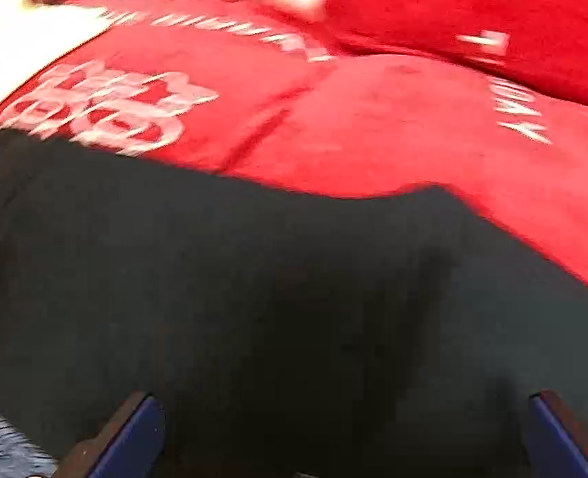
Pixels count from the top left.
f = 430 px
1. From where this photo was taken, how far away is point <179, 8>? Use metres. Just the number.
0.401
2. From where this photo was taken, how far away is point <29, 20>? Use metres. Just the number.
0.365
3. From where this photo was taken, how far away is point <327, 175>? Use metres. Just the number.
0.237
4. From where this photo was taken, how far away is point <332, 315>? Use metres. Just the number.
0.144
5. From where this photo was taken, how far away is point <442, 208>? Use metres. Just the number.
0.168
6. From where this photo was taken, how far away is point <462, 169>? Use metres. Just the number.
0.235
